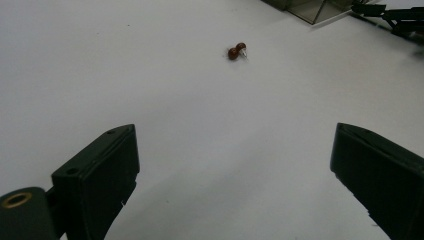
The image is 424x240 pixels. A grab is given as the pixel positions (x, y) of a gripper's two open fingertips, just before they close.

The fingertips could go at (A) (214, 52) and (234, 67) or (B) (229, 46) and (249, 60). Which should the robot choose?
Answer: B

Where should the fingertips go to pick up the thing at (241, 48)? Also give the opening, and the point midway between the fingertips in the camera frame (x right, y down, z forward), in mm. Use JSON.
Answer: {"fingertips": [[225, 46], [247, 62]], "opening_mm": 31, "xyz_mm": [24, -66, 218]}

